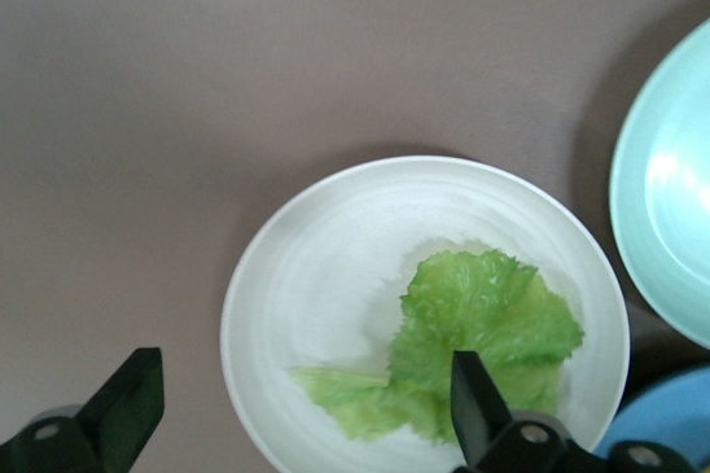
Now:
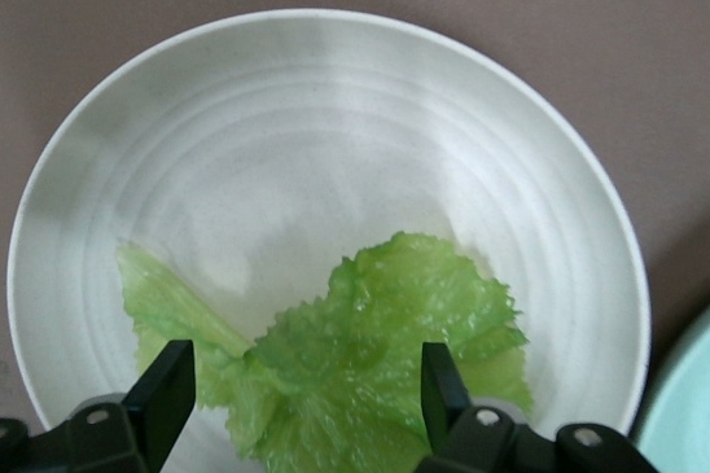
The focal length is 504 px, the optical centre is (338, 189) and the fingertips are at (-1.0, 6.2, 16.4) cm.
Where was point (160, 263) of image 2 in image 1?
[315, 367]
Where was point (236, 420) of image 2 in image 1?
[417, 424]
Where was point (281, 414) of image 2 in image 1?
[440, 404]
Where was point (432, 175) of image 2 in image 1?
[415, 220]
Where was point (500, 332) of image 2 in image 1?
[517, 274]
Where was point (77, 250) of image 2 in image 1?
[268, 390]
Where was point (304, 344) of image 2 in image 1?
[412, 354]
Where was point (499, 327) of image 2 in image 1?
[513, 272]
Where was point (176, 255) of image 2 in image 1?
[320, 357]
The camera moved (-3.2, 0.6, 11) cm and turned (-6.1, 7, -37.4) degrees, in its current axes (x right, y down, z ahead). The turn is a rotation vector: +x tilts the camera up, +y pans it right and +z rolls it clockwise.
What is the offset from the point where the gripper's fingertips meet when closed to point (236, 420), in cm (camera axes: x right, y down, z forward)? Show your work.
Same point in image 1: (417, 424)
Lens distortion: small
With the camera's turn undone = (417, 424) rotated by (6.1, -7, 37.4) degrees = (221, 347)
Disparity in y = 347 - 420 = -73 px
Pixels from centre = 347 - 189 = 158 px
Depth = (focal length × move down - pixels from centre × move ahead) / disparity = (504 × 0.6 - 158 × 11) / (-73) = (302.4 - 1738) / (-73) = -1435.6 / (-73) = 19.7 cm
Right of the camera = (x - centre x) × depth / focal length = (236 - 338) × 19.7 / 504 = -4.0 cm
Down from the camera = (y - centre y) × depth / focal length = (420 - 189) × 19.7 / 504 = 9.0 cm
From the fingertips = (right, down, depth) - fingertips = (-4.0, 9.0, 19.7) - (-1.0, 6.2, 16.4) = (-3.0, 2.8, 3.3) cm
Between the fingers? no
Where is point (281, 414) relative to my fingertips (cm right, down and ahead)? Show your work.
Same point in image 1: (440, 404)
Lens distortion: small
With the camera's turn undone = (440, 404) rotated by (6.1, -7, 37.4) degrees = (251, 344)
Disparity in y = 344 - 414 = -70 px
Pixels from centre = 344 - 189 = 155 px
Depth = (focal length × move down - pixels from centre × move ahead) / disparity = (504 × 0.6 - 155 × 11) / (-70) = (302.4 - 1705) / (-70) = -1402.6 / (-70) = 20.0 cm
Right of the camera = (x - centre x) × depth / focal length = (281 - 338) × 20.0 / 504 = -2.3 cm
Down from the camera = (y - centre y) × depth / focal length = (414 - 189) × 20.0 / 504 = 8.9 cm
From the fingertips = (right, down, depth) - fingertips = (-2.3, 8.9, 20.0) - (-1.0, 6.2, 16.4) = (-1.3, 2.7, 3.6) cm
Between the fingers? no
